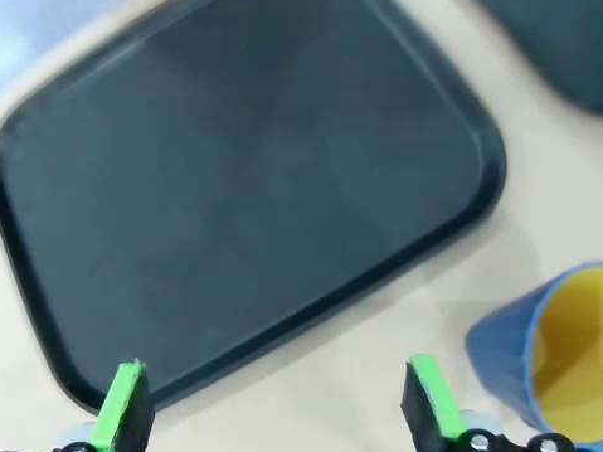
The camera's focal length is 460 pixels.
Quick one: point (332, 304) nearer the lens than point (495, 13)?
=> yes
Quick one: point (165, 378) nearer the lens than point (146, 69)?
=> yes
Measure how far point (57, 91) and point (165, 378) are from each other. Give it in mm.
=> 241 millimetres
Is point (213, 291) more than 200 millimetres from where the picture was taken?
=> yes
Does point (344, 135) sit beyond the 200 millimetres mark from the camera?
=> yes
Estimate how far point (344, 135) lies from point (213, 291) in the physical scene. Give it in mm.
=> 133 millimetres
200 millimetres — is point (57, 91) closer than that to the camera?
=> no
